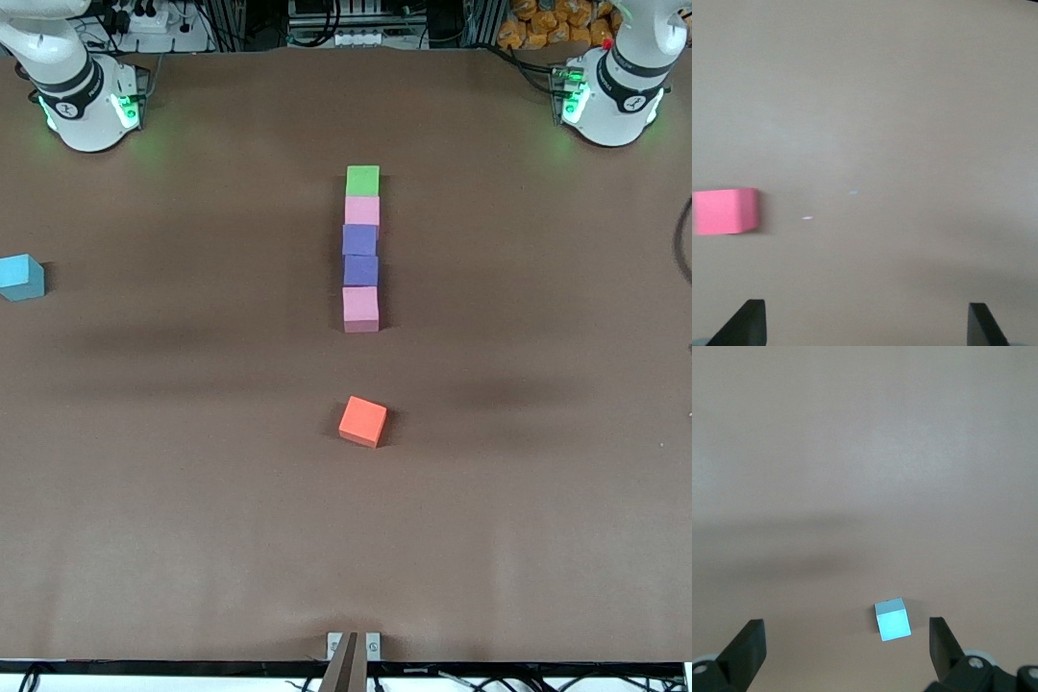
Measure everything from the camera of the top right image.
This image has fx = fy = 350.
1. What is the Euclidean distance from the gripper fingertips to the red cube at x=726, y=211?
361 millimeters
